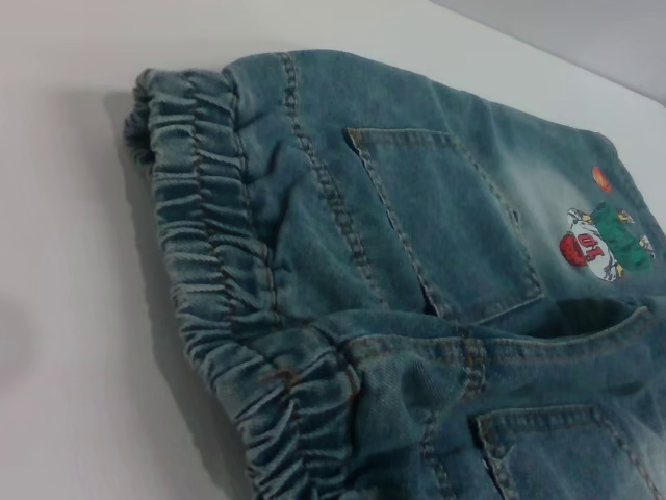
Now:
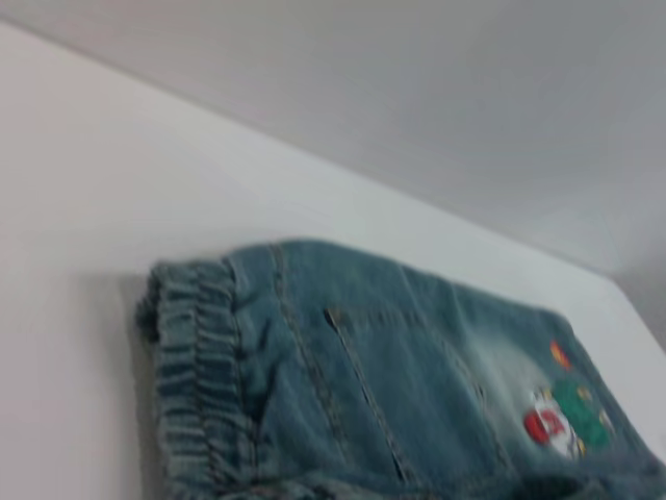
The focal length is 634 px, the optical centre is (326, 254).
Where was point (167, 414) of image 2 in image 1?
[173, 239]
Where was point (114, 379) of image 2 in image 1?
[112, 205]
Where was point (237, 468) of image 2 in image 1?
[255, 295]
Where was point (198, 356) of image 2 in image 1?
[201, 178]
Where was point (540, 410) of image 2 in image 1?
[578, 235]
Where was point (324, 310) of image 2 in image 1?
[343, 131]
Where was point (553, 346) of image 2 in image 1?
[595, 169]
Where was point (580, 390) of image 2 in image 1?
[621, 214]
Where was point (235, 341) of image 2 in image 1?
[241, 163]
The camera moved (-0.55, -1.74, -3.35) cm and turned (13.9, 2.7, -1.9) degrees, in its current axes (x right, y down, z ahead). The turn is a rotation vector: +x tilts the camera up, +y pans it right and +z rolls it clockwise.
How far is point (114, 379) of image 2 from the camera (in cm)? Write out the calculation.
In image 1: (112, 205)
Lens distortion: small
Corrected for the turn = (112, 205) rotated by (-13.9, -2.7, 1.9) degrees = (75, 353)
Disparity in x = 75 - 114 = -39 px
Pixels from centre = 75 - 326 = -251 px
Depth = (focal length * move right - pixels from centre * move ahead) / disparity = (634 * (-0.55) - (-251) * (-3.35)) / (-39) = (-348.7 - 840.85) / (-39) = -1189.55 / (-39) = 30.5 cm
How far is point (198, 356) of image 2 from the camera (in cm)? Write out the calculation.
In image 1: (201, 178)
Lens distortion: small
Corrected for the turn = (201, 178) rotated by (-13.9, -2.7, 1.9) degrees = (170, 328)
Disparity in x = 170 - 198 = -28 px
Pixels from centre = 170 - 326 = -156 px
Depth = (focal length * move right - pixels from centre * move ahead) / disparity = (634 * (-0.55) - (-156) * (-3.35)) / (-28) = (-348.7 - 522.6) / (-28) = -871.3 / (-28) = 31.1 cm
